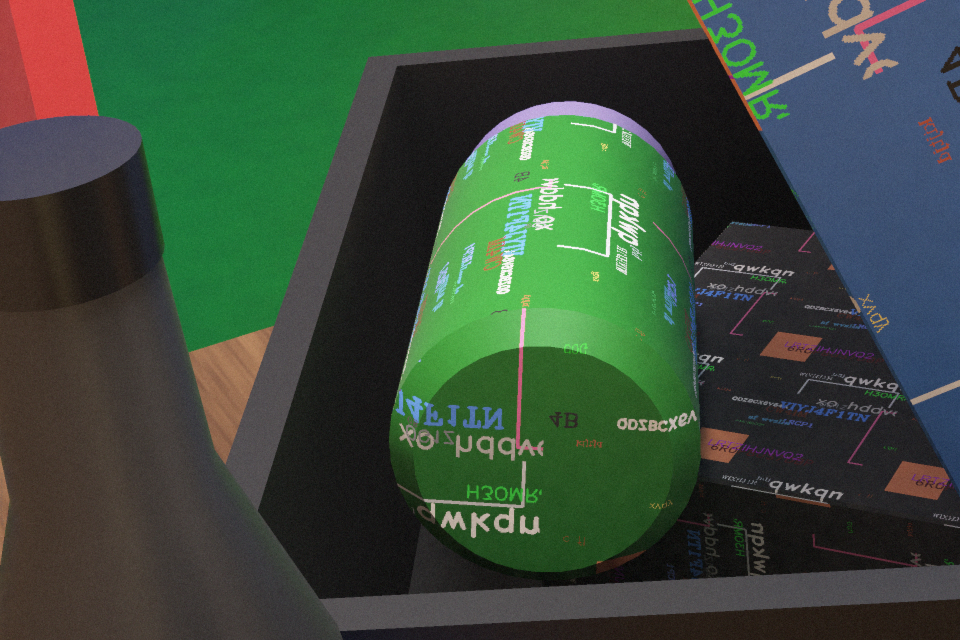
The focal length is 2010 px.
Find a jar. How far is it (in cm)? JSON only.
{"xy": [554, 351], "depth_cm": 42.0}
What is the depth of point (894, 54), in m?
0.36
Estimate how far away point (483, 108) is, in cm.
62.7
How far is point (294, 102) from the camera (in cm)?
302.5
